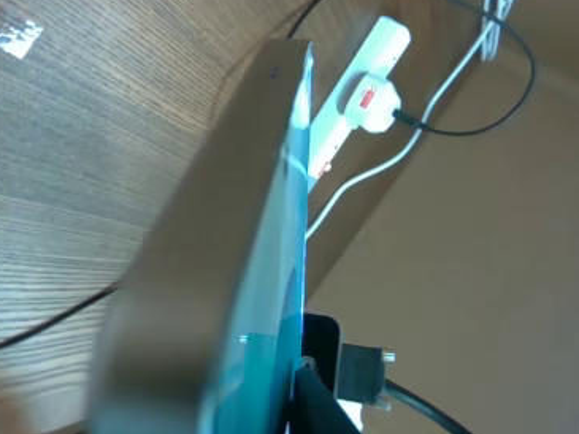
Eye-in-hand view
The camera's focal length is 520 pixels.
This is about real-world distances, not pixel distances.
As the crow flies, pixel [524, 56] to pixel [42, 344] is 82.2 centimetres.
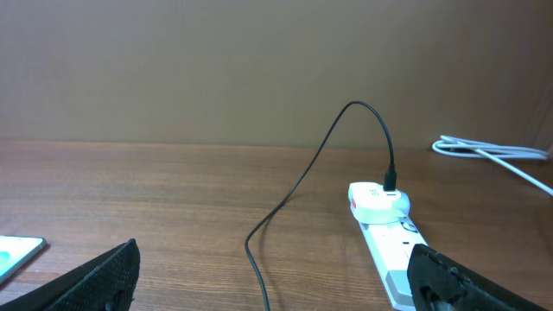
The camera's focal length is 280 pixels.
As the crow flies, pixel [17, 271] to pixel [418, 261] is 42.1 centimetres.
